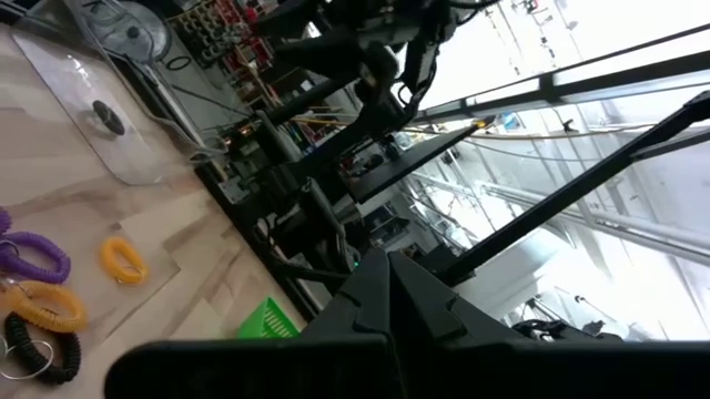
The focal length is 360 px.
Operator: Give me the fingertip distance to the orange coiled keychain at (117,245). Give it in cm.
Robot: ~33.1 cm
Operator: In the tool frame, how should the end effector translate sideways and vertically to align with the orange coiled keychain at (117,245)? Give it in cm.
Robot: left 23.9 cm; down 9.8 cm
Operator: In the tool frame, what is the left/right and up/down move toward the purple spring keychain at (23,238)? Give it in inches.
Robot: left 9.8 in; down 2.2 in
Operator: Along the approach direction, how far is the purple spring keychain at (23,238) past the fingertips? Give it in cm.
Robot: ~13.1 cm
